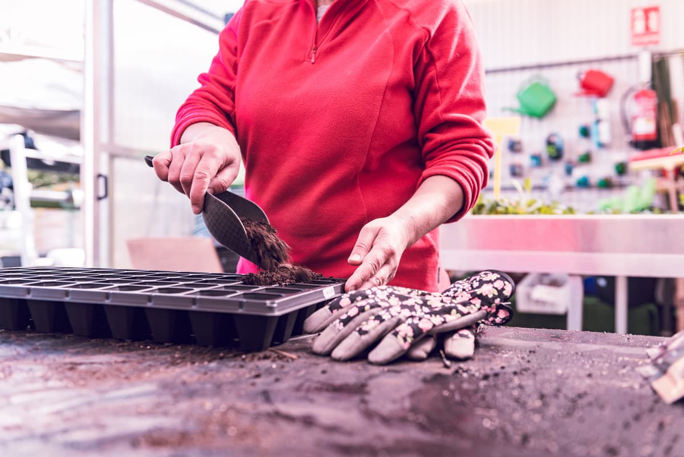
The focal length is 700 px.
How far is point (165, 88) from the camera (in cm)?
381.3
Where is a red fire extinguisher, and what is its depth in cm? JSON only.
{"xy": [640, 117], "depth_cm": 379.6}
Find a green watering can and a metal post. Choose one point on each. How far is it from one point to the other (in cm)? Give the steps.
Green watering can: pixel (534, 98), depth ~ 428.9 cm
Metal post: pixel (23, 199), depth ~ 355.8 cm
Offset across the image ~ 285.7 cm
Depth offset = 428.9 - 355.8 = 73.1 cm
Distance = sqrt(offset across the image**2 + depth offset**2) = sqrt(285.7**2 + 73.1**2) = 294.9 cm
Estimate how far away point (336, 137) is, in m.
1.660
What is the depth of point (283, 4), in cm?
179.4
